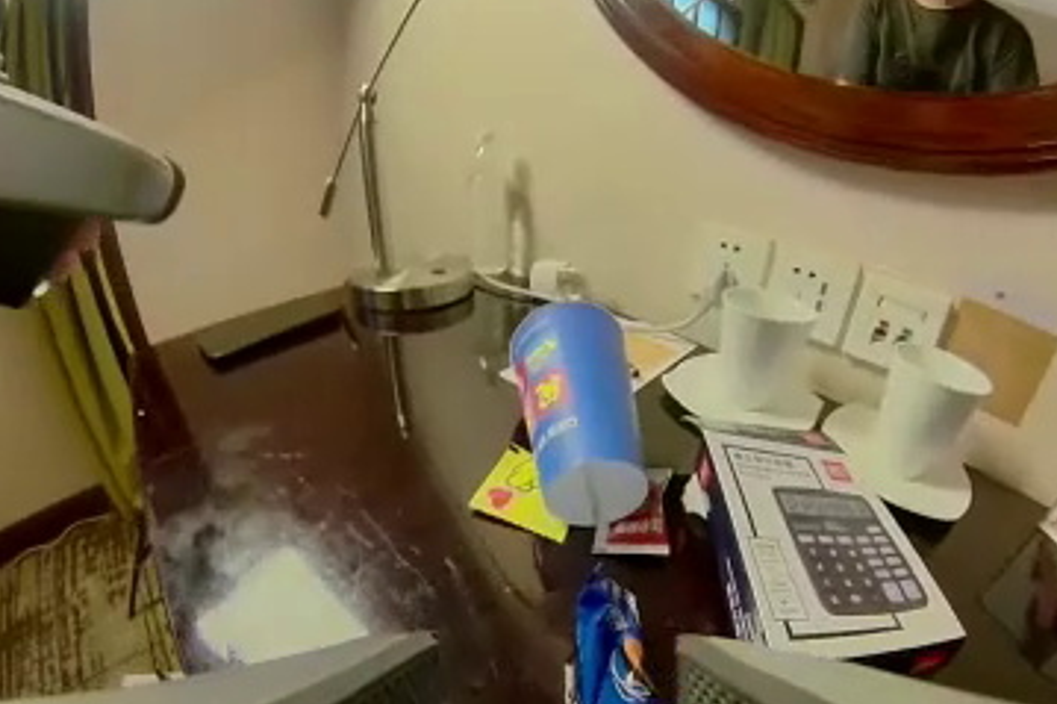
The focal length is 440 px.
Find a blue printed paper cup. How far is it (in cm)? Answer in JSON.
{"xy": [566, 354], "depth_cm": 29.6}
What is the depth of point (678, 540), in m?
0.268
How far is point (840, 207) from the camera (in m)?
0.369
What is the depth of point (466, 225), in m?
0.769
